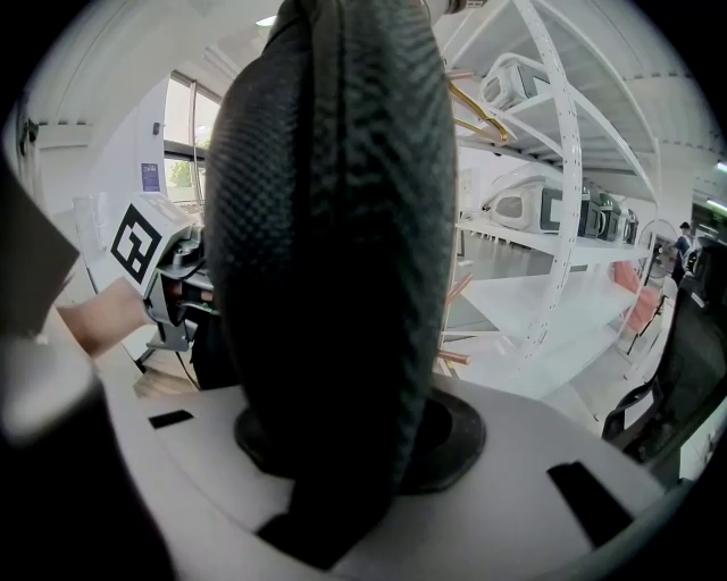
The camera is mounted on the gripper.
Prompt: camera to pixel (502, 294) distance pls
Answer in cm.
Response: Approximately 81.2cm.

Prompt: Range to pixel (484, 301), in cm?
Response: Approximately 79.0cm.

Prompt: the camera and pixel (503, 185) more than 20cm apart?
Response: Yes.

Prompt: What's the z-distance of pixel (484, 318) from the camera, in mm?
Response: Approximately 691mm.

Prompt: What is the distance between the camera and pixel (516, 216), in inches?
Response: Approximately 18.1in.

